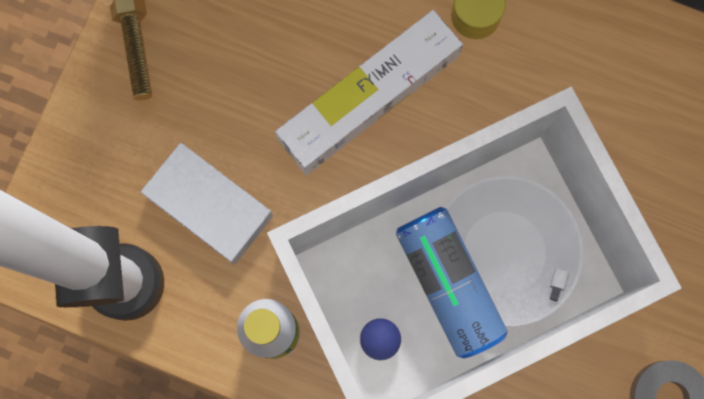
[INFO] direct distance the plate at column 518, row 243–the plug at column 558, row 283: 5.8 cm.
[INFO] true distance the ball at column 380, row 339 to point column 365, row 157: 18.8 cm.
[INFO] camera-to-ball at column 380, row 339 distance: 91.3 cm.
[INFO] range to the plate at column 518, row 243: 96.5 cm.
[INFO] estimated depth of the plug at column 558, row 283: 93.3 cm.
